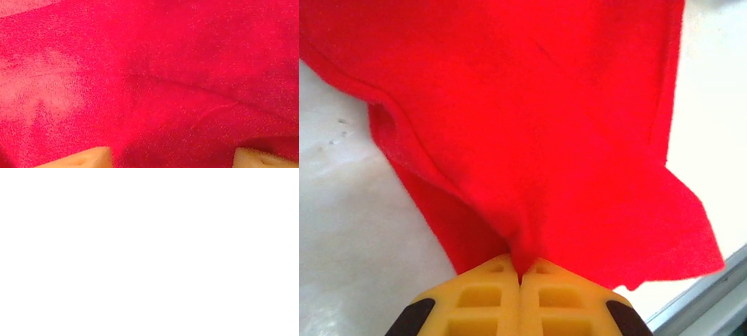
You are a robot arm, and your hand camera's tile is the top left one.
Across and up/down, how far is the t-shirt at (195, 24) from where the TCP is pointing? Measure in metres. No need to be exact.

Roughly 0.01 m to the right and 0.04 m up.

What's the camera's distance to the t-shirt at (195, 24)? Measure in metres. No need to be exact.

About 0.09 m.

